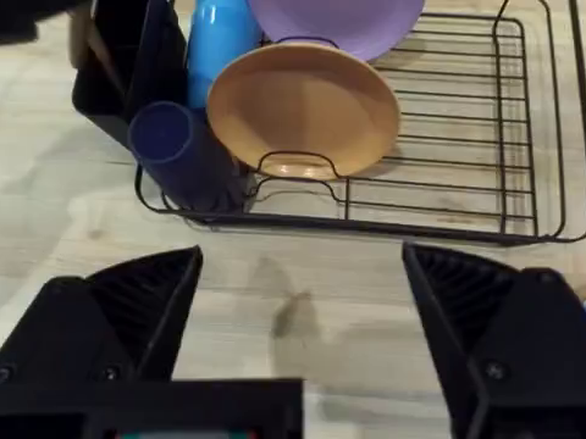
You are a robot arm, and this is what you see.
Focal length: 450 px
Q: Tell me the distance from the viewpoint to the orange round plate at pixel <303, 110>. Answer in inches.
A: 16.4 in
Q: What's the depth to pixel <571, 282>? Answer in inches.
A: 17.6 in
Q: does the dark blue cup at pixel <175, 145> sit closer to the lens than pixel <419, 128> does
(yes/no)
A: Yes
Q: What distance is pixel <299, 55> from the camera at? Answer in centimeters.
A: 35.2 cm
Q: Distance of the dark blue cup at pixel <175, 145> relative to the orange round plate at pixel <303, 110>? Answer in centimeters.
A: 12.9 cm
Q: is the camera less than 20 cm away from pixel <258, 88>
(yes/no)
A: No
